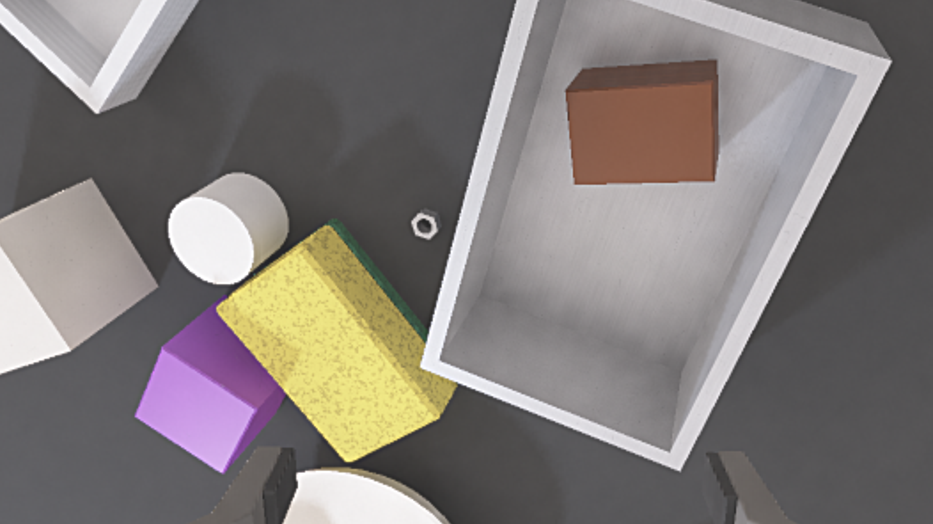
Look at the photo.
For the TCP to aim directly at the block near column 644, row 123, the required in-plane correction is 1.7 inches right and 2.1 inches up.
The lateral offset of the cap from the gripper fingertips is 4.1 inches left.
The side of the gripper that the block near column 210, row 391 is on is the left.
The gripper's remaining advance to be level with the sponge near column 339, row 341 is 5.7 inches.
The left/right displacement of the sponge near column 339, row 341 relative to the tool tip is 2.5 inches left.
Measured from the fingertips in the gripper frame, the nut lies 1.2 inches left, 0.1 inches up and 6.3 inches forward.
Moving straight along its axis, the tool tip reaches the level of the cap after 6.1 inches.
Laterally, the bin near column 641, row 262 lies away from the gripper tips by 2.0 inches right.
